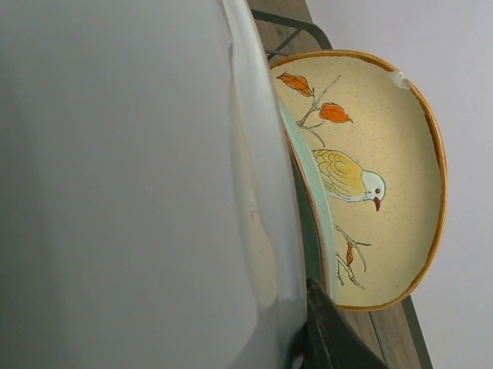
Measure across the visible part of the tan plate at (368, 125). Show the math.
Physical size ≈ 16.7 cm
Opposite edges: (341, 51), (407, 295)
Size in pixels = √((407 - 341)² + (295 - 51)²) = 253 px
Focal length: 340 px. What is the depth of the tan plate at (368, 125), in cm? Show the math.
Distance = focal length · physical size / size in pixels = 340 · 16.7 / 253 = 22.4 cm
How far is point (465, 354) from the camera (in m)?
0.473
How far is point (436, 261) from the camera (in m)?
0.475
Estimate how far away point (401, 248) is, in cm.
22.8
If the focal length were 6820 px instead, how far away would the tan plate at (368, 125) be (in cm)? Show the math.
Distance = focal length · physical size / size in pixels = 6820 · 16.7 / 253 = 450.2 cm
